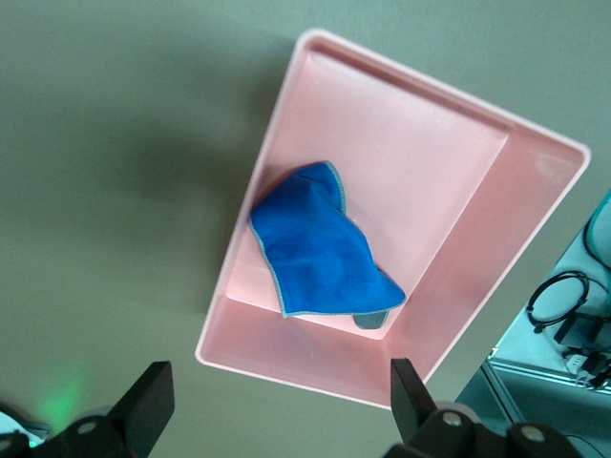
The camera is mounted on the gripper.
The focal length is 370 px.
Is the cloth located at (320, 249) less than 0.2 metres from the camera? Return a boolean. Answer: False
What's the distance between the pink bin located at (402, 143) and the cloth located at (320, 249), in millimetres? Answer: About 138 millimetres.
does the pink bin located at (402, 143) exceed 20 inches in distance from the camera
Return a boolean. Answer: False
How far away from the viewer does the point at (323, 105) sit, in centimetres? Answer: About 35.6 centimetres.
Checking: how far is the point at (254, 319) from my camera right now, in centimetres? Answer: About 44.5 centimetres.
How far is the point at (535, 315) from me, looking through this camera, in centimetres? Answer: About 128.9 centimetres.
